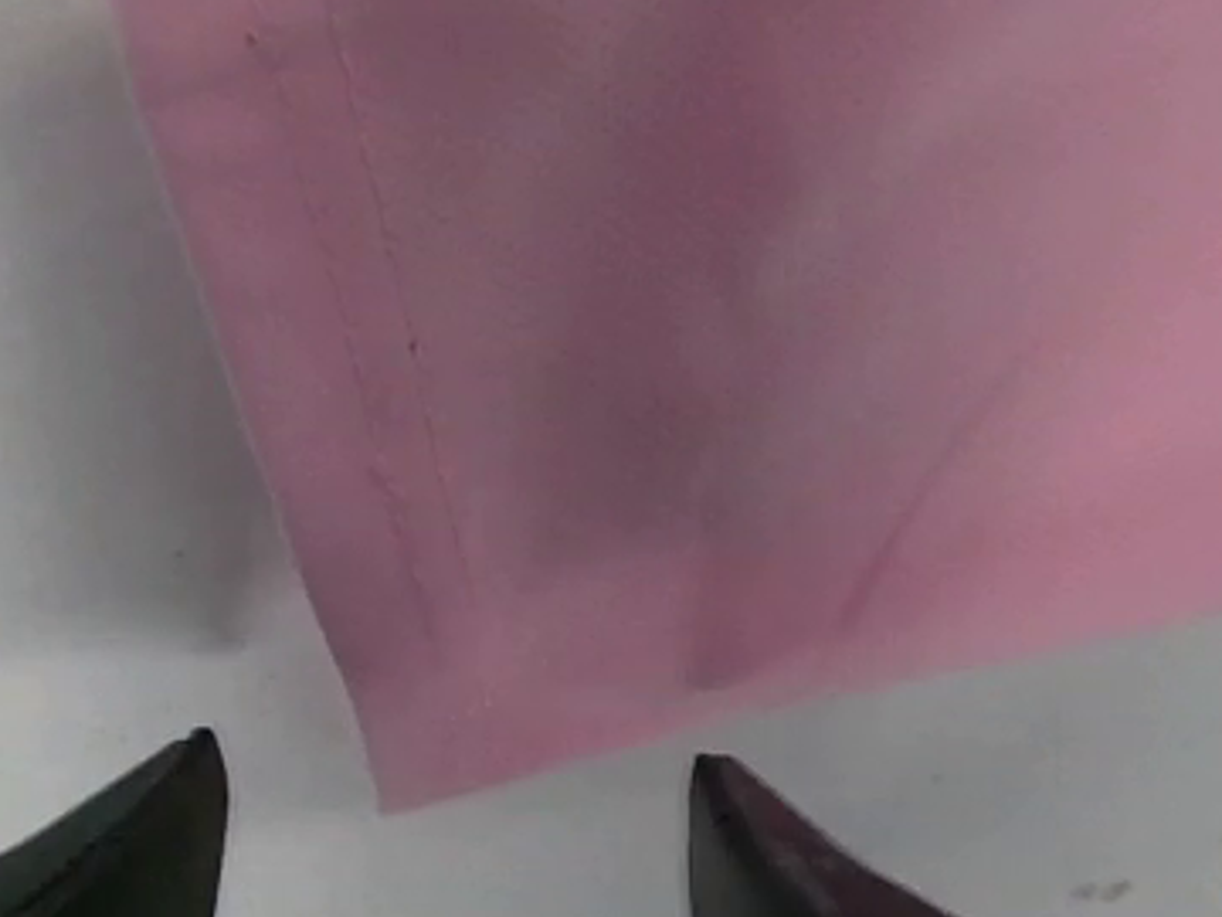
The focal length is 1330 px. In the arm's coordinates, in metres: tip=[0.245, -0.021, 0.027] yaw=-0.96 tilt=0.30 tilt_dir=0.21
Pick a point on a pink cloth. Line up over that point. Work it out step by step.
Pink cloth: at (789, 246)
Spot straight below the gripper: (441, 655)
Gap right in the picture ≈ 0.038 m
Gap up in the picture ≈ 0.052 m
Picture right, in the arm's axes = (cos(yaw), sin(yaw)) = (cos(-0.96), sin(-0.96)) = (0.574, -0.819)
Picture up, in the arm's axes = (-sin(yaw), cos(yaw)) = (0.819, 0.574)
Move = gap right · picture right + gap up · picture up = 0.038 · (0.574, -0.819) + 0.052 · (0.819, 0.574) = (0.064, -0.001) m
Target = tip + move = (0.245, -0.021) + (0.064, -0.001) = (0.309, -0.022) m
Distance to move = √(0.064² + (-0.001)²) = 0.064 m
Lined up before the move (within 0.02 m)? 0.064 ≥ 0.02, so no
